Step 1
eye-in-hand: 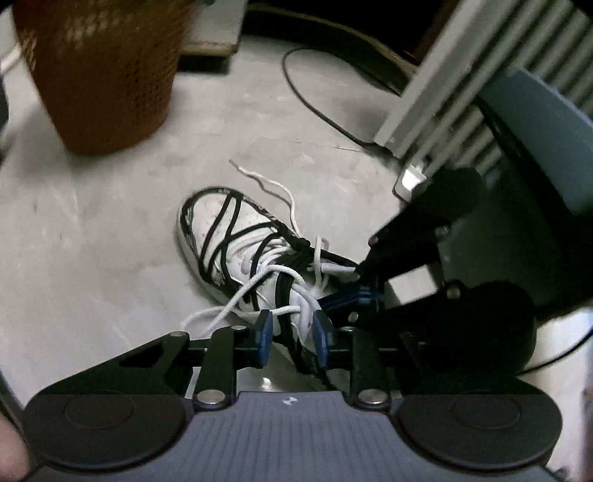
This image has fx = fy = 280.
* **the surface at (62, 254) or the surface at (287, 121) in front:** surface at (62, 254)
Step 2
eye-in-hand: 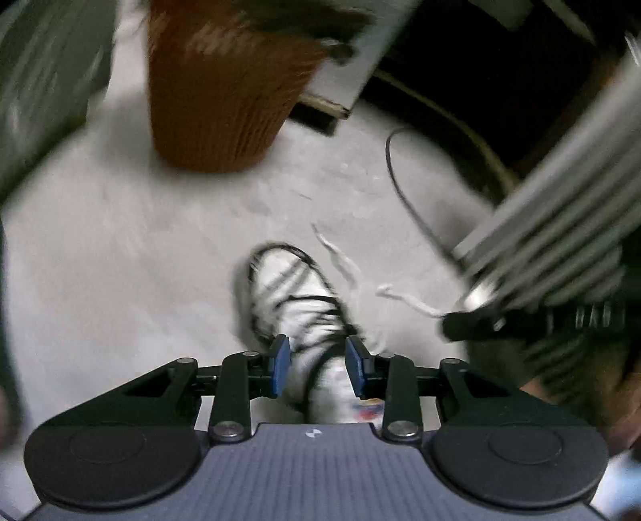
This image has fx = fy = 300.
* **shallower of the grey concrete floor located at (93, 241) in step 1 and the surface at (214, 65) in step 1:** grey concrete floor located at (93, 241) in step 1
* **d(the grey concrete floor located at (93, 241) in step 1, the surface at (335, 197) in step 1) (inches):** 12.5
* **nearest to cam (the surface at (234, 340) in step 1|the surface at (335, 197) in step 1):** surface at (234, 340) in step 1
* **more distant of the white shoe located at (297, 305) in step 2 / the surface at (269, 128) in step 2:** surface at (269, 128) in step 2
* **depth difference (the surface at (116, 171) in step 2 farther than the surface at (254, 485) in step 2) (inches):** 11.0
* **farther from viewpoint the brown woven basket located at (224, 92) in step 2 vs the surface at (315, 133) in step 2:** surface at (315, 133) in step 2
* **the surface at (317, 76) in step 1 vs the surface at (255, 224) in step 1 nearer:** surface at (255, 224) in step 1
